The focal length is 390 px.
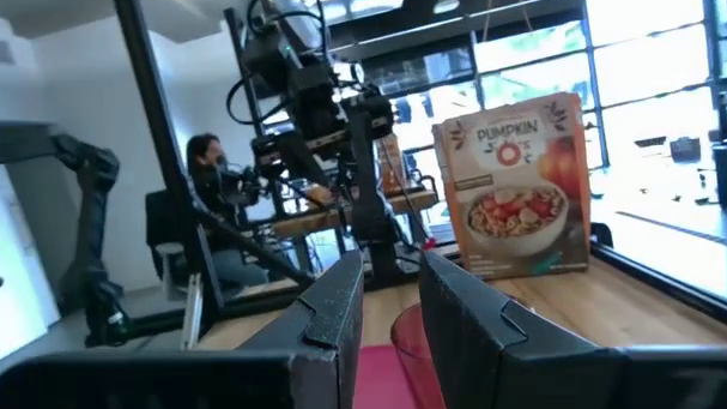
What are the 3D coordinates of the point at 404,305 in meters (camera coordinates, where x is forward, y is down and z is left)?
(0.641, 0.166, -0.067)

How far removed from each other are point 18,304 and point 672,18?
6333 millimetres

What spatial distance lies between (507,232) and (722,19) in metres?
4.209

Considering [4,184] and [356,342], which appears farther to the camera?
[4,184]

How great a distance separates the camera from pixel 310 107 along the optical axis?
0.475 metres

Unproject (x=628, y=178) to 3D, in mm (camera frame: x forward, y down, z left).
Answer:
(3801, -257, -2591)

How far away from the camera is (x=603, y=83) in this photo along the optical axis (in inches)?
155.05

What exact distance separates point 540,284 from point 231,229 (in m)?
0.552

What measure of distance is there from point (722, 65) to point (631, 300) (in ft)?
13.843

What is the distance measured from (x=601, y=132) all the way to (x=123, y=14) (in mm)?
4412

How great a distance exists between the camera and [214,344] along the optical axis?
66.7cm

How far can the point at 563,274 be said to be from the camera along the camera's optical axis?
62.0 centimetres

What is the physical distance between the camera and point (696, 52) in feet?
11.893

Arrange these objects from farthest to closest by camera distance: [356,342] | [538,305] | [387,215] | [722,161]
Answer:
[722,161] → [387,215] → [538,305] → [356,342]

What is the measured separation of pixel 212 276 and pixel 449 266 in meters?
0.750

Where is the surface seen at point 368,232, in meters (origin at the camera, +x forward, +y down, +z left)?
(0.721, 0.051, -0.009)

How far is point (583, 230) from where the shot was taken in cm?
64.0

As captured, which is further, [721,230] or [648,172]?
[648,172]

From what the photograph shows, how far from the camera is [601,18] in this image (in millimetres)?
3875

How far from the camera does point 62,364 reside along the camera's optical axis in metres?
0.034

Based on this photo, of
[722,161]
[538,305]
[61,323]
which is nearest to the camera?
[538,305]

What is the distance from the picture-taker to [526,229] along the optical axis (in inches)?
26.10
